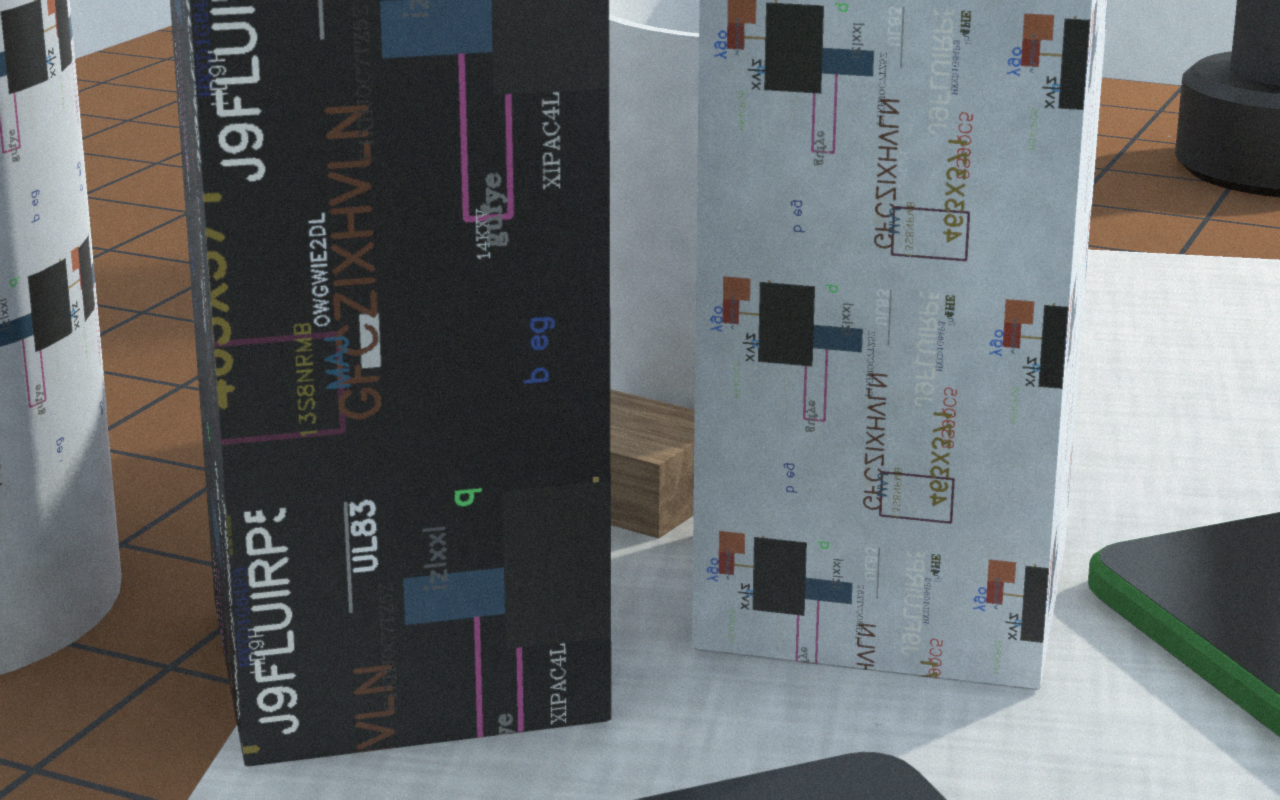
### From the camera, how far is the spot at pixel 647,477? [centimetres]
approximately 51.4 cm

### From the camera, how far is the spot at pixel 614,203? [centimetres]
approximately 54.4 cm

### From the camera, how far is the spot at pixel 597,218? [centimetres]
approximately 40.3 cm

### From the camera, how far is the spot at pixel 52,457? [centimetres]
approximately 45.8 cm

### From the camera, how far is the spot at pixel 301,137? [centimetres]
approximately 38.5 cm

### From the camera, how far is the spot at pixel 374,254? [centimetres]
approximately 39.5 cm

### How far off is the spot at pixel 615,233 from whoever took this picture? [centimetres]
approximately 54.6 cm

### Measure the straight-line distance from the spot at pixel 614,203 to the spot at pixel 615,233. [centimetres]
approximately 0.7 cm

